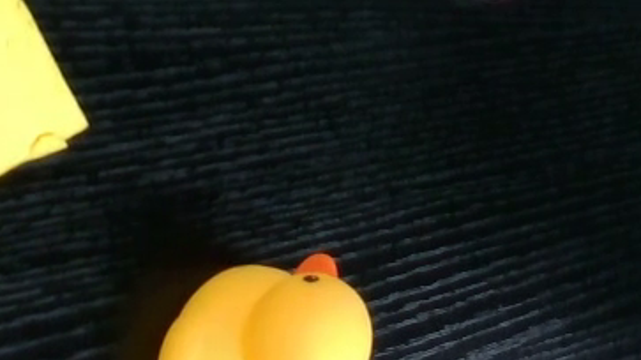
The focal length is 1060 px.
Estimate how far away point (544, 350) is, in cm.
34.7
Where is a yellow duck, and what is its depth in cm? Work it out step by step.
Position in the image: (267, 346)
Edges: (161, 351), (369, 351)
Size in the image = 369 - 161 = 208 px
Real size: about 5.1 cm
Distance from the camera = focal length * real size / size in the image = 1060 * 5.1 / 208 = 26.0 cm
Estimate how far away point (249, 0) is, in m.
0.305
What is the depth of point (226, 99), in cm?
29.4
